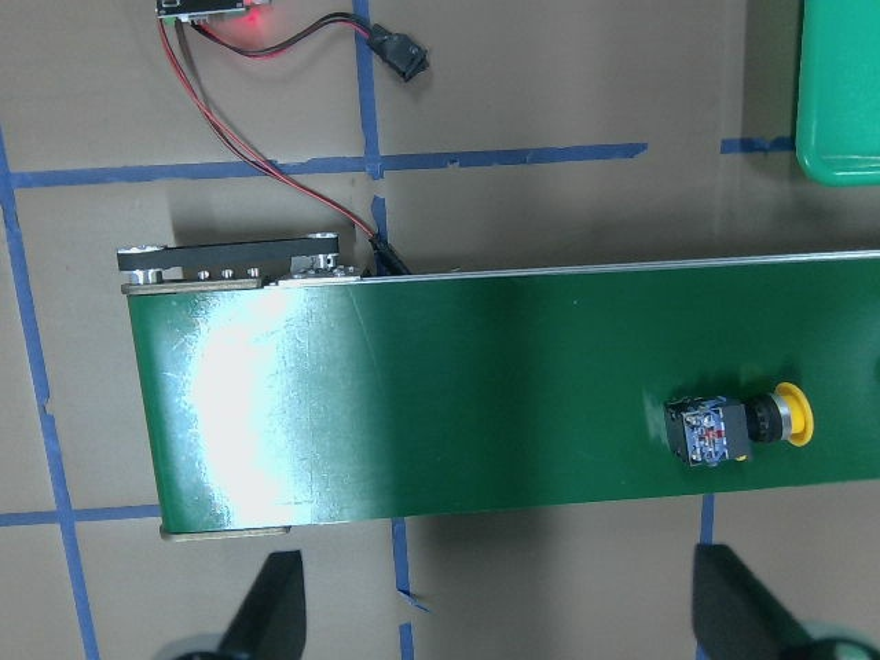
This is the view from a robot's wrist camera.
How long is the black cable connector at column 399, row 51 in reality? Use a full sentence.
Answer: The real-world length of the black cable connector at column 399, row 51 comes to approximately 0.040 m.
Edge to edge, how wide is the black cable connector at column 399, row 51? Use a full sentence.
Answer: From the image, the width of the black cable connector at column 399, row 51 is estimated at 0.021 m.
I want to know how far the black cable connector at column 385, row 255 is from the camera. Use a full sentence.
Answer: The range from the camera to the black cable connector at column 385, row 255 is 0.432 m.
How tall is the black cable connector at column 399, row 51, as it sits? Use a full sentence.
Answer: As it sits, the black cable connector at column 399, row 51 is 0.015 m tall.
